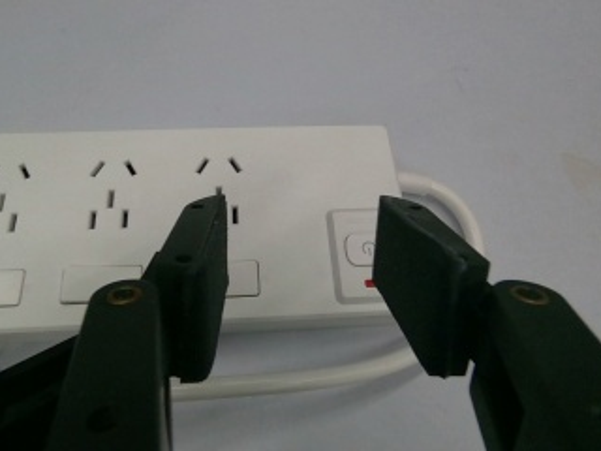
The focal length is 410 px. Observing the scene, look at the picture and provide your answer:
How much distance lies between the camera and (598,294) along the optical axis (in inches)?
7.54

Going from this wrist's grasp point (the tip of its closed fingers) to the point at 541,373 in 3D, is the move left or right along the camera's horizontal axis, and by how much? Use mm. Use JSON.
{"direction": "right", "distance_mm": 32}

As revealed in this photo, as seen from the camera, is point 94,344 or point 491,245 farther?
point 491,245

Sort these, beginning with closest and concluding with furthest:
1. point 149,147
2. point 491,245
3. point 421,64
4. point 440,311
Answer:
point 440,311
point 149,147
point 491,245
point 421,64

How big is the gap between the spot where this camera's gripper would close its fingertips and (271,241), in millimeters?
51

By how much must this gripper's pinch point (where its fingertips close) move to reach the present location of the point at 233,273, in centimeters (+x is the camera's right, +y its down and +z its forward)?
(-2.8, 1.6, 4.2)

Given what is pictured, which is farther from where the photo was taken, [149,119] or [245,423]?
[149,119]

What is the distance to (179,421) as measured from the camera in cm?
15.6

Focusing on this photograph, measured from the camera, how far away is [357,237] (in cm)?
16.2

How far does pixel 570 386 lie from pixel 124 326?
0.217 ft

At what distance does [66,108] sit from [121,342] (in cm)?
18.6

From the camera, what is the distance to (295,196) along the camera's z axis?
6.67 inches

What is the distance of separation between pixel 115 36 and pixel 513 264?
0.24m

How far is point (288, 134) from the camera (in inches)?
7.11

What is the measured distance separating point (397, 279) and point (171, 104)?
0.16 metres

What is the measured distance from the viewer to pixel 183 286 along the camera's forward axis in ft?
0.25

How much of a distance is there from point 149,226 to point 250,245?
0.04m

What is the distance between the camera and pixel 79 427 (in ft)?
0.16

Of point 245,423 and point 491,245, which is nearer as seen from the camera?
point 245,423

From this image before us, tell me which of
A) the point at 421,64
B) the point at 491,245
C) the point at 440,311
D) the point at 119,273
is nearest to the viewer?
the point at 440,311

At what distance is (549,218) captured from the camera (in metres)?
0.20

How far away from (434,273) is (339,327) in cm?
9.6

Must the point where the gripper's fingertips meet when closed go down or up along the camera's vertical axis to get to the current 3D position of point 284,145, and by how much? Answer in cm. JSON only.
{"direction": "up", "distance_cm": 3.7}

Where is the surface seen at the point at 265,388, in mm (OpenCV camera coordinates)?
(-12, 56, 138)

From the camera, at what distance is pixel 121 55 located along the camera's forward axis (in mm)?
218

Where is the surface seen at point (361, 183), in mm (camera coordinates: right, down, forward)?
(25, -18, 175)

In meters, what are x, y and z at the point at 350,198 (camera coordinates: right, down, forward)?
(0.020, -0.011, 0.171)
